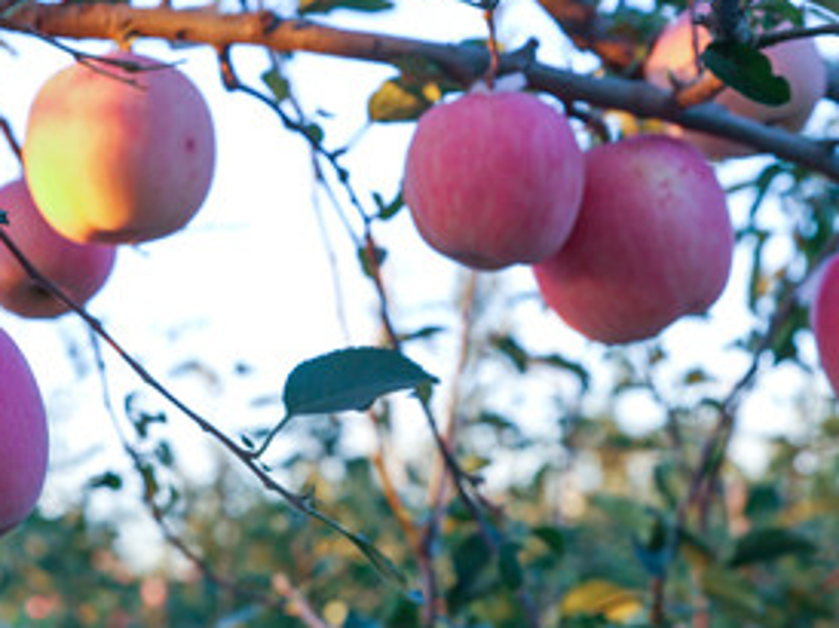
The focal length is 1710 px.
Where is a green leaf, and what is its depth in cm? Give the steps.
Location: (350, 381)
Edge pixels: (286, 393), (430, 375)
Size in pixels = sqrt((430 - 286)^2 + (393 - 375)^2) = 145 px
Actual size: about 5.1 cm
Depth = focal length * actual size / size in pixels = 1710 * 5.1 / 145 = 60.1 cm
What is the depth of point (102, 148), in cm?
70.9
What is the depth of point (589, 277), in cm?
77.1
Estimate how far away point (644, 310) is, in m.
0.76
